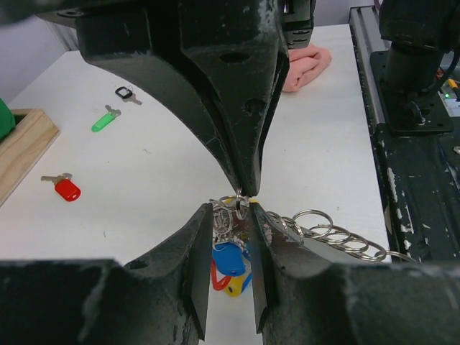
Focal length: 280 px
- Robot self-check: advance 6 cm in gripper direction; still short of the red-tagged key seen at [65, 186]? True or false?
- true
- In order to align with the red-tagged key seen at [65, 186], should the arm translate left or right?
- Left, as far as I can tell.
